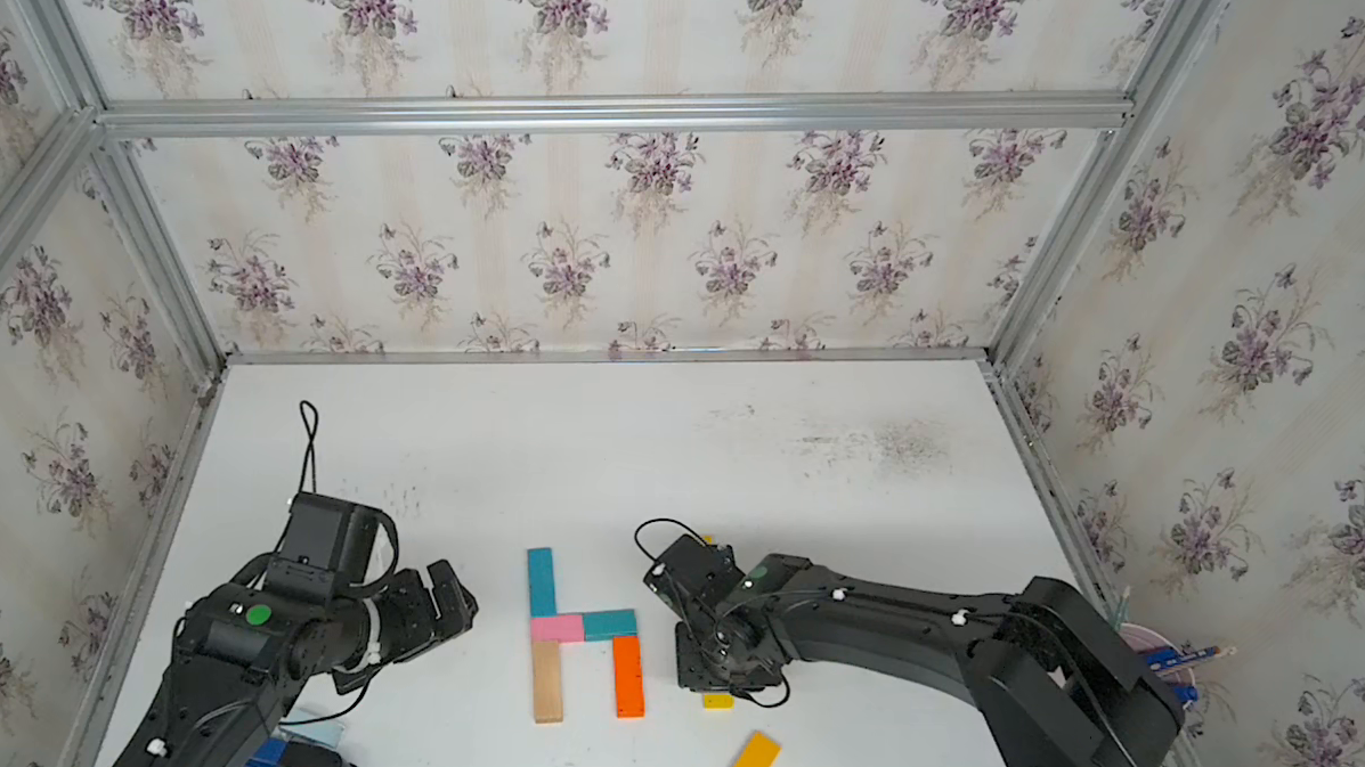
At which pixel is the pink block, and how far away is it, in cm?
(561, 628), 94.2 cm
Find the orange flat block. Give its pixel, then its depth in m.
(630, 702), 0.891 m
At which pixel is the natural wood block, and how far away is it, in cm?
(546, 666), 91.6 cm
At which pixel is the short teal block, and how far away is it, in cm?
(600, 626), 94.2 cm
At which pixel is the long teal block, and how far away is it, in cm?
(543, 602), 96.9 cm
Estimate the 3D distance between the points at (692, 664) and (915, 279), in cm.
68.1
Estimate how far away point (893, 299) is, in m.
1.215
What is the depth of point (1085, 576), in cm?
103.5
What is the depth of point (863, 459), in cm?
111.7
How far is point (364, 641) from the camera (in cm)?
63.8
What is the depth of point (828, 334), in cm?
126.1
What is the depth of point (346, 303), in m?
1.196
